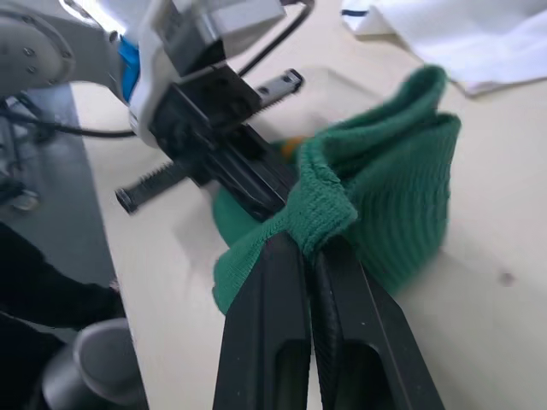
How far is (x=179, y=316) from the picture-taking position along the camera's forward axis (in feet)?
0.622

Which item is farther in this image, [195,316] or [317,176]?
[195,316]

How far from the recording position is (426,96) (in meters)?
0.102

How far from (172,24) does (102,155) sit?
202 millimetres

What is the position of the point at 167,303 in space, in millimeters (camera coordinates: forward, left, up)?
(197, 63, -59)

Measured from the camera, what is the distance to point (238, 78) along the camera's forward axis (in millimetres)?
168

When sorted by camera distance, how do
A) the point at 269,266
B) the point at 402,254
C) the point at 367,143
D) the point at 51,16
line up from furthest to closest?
the point at 51,16 > the point at 402,254 > the point at 367,143 > the point at 269,266

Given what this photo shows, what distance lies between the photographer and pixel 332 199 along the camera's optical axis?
0.077 meters

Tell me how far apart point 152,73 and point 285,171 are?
77mm

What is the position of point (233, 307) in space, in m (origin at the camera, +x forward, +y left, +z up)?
(0.067, 0.008, -0.021)

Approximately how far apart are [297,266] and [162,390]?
0.143m

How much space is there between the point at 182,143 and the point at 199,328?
9.9 cm

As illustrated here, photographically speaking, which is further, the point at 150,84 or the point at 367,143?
the point at 150,84

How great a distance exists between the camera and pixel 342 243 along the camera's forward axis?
77 millimetres

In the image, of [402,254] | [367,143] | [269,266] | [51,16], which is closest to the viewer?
[269,266]

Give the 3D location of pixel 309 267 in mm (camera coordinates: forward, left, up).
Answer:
(78, -8, -15)

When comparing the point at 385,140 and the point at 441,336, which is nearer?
the point at 385,140

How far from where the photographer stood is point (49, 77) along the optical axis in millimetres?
208

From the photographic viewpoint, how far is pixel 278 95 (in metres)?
0.185

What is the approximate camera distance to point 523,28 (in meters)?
0.216

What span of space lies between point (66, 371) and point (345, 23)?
430 mm

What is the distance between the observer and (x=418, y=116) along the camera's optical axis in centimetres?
10.1

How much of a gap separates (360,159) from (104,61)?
18.9 centimetres
